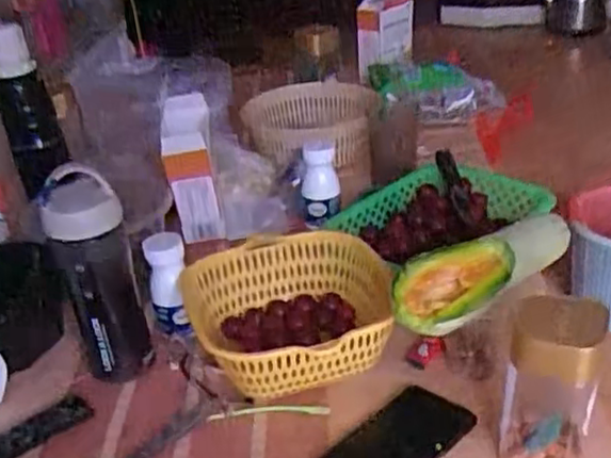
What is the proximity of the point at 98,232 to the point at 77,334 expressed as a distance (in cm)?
12.1

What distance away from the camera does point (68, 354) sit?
70.9 cm

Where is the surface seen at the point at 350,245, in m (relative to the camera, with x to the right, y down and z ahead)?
(0.048, 0.020, 0.774)

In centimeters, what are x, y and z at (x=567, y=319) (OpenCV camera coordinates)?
(18.6, 6.5, 51.0)

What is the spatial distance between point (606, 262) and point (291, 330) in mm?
765

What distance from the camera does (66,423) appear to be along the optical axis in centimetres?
67.1

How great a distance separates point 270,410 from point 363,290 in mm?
182

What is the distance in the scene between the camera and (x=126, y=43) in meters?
1.789

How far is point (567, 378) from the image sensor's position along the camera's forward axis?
500 mm

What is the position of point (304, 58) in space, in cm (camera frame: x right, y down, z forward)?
(0.1, -28.4, 131.1)

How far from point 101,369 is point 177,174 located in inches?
10.53

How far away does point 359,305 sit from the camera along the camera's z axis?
2.543 ft

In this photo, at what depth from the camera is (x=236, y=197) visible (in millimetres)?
1059

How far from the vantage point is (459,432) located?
608 mm

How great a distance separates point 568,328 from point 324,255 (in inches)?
13.03

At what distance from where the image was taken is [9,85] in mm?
962

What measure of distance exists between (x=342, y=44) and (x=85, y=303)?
72.0cm

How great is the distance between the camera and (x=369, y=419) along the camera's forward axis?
2.088 feet
